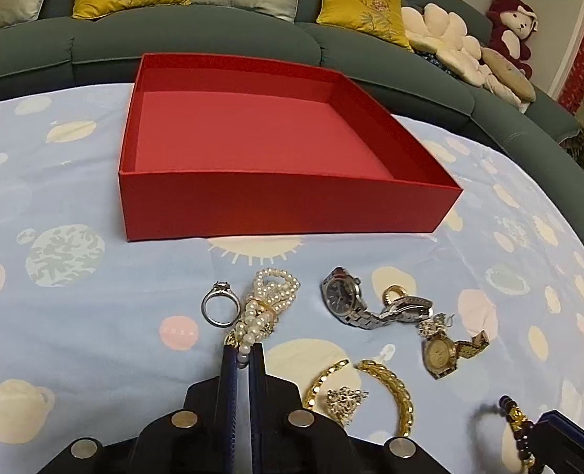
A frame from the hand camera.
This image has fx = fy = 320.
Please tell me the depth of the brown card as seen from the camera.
not in view
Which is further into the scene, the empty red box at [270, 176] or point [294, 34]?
point [294, 34]
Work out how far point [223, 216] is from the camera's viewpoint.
0.181 m
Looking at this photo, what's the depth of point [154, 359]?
0.131 m
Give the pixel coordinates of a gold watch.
[445, 351]
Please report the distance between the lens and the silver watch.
0.176 m
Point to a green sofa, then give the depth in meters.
[244, 29], 0.792 m
